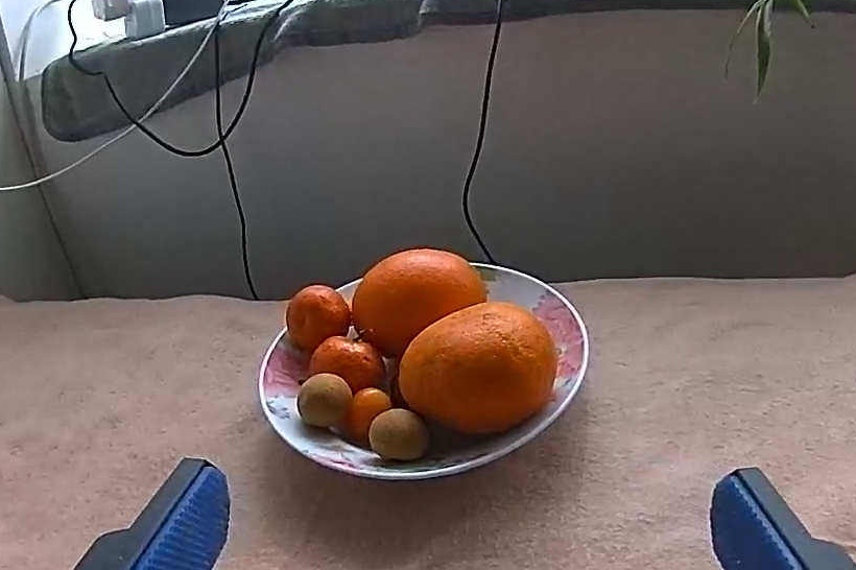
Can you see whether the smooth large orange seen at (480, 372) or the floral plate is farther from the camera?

The floral plate

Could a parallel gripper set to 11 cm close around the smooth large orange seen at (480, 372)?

Yep

